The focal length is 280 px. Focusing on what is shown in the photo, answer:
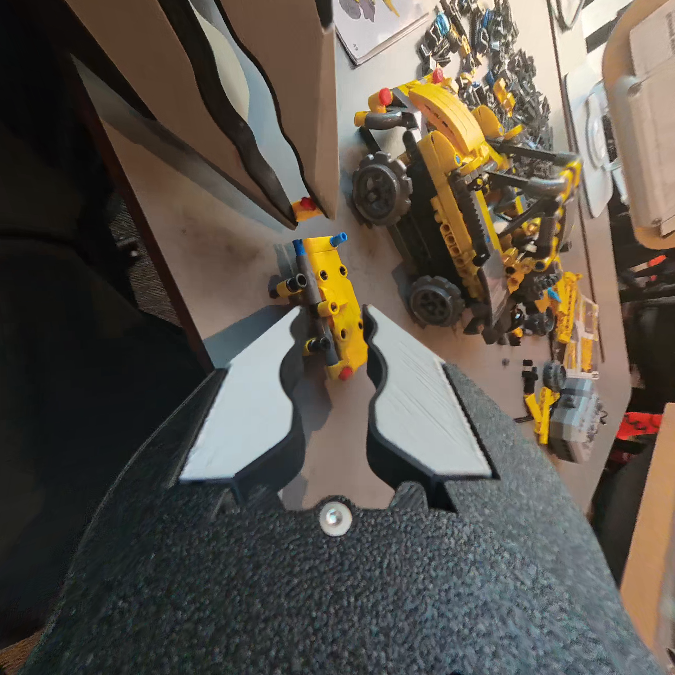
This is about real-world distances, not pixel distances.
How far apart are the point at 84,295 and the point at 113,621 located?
229mm

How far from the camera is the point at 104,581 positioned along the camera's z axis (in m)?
0.047

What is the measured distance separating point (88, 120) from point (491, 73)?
352mm

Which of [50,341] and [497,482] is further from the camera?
[50,341]

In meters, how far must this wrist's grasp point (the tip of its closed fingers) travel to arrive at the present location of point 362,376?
0.053

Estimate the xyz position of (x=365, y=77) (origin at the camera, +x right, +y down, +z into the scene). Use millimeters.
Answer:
(19, -178, 193)

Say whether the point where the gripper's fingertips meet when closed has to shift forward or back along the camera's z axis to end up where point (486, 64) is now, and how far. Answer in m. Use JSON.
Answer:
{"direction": "forward", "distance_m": 0.138}

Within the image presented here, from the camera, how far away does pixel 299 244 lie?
0.138 m

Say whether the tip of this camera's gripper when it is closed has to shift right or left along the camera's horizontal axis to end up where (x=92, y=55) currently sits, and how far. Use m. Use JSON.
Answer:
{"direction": "left", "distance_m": 0.074}

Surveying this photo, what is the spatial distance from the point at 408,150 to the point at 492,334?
0.464ft

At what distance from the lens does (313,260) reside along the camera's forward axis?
0.469 feet

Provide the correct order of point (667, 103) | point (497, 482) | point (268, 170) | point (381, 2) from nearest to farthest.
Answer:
point (497, 482)
point (268, 170)
point (381, 2)
point (667, 103)

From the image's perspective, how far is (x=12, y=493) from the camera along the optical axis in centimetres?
15.1

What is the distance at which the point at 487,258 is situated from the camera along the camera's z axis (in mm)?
173

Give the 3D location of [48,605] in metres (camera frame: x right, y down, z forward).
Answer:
(-0.180, 0.167, 0.176)

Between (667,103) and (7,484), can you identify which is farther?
(667,103)

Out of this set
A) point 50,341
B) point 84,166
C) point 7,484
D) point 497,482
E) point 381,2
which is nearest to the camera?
point 497,482

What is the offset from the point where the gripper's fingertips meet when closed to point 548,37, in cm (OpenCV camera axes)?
(29.2, -40.1, 23.9)

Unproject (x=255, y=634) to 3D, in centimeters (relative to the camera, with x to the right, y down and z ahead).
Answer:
(-1.1, 4.1, 3.9)

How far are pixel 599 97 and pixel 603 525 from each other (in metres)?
0.694

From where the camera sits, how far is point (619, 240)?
58.39 inches

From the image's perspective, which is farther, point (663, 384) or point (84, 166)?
point (663, 384)

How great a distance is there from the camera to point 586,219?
0.470 metres

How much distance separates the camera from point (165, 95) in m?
0.094

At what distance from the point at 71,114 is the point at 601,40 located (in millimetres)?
2201

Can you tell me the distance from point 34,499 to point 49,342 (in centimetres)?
8.9

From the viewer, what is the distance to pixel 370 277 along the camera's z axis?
191mm
